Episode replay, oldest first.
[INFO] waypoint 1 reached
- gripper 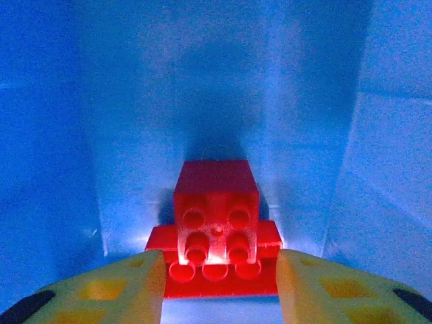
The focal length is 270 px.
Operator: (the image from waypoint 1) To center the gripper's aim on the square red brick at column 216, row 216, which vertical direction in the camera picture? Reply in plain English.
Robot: Should be up.
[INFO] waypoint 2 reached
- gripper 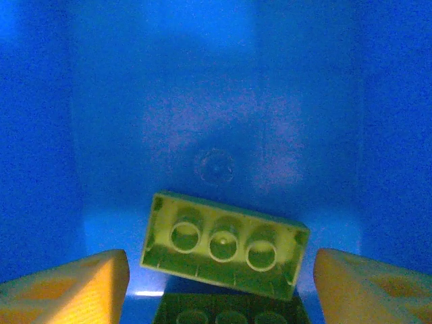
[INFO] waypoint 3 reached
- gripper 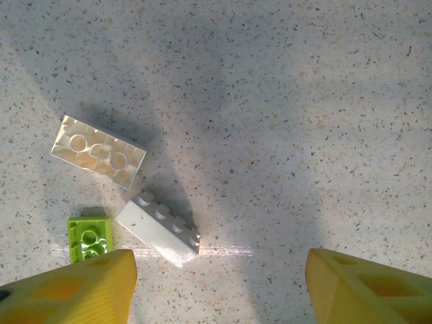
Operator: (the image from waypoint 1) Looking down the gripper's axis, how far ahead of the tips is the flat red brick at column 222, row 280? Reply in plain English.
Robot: Approx. 2.2 centimeters.
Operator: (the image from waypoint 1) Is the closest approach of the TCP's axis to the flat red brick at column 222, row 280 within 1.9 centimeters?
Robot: No.
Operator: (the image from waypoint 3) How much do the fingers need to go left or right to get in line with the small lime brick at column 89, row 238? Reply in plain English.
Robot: 10.4 centimeters left.
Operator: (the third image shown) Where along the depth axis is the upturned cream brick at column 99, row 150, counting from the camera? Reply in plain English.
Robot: The upturned cream brick at column 99, row 150 sits about 19.3 centimeters away.
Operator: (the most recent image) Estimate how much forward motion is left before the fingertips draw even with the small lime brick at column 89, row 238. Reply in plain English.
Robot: Around 9.5 centimeters to go.
